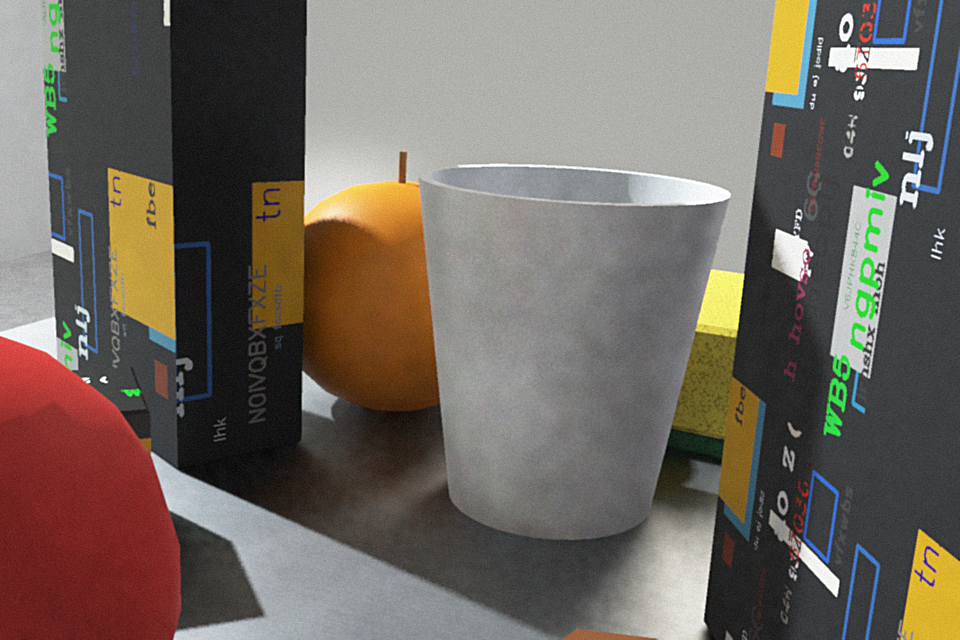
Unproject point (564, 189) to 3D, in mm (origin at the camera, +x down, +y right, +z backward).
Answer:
(-38, 24, -304)

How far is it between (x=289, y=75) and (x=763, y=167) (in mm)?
142

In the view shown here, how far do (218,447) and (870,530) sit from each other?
192 millimetres

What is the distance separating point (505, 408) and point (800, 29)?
11.1 cm

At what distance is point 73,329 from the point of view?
0.339 metres

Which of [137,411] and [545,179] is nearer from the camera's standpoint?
[137,411]

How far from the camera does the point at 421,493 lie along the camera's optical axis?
0.285 metres

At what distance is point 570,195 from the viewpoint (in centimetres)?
30.4

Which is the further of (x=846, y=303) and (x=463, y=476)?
(x=463, y=476)

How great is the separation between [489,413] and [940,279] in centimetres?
13.2

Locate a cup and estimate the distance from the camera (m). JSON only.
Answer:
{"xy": [562, 336], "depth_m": 0.242}

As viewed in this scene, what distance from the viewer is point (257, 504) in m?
0.273

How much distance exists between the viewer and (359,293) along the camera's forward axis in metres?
0.310

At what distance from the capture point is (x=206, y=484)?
0.283 metres

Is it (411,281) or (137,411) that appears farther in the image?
(411,281)

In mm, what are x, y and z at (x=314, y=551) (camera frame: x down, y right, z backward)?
(55, -39, -249)

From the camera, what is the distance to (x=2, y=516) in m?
0.120

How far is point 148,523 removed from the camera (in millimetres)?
141
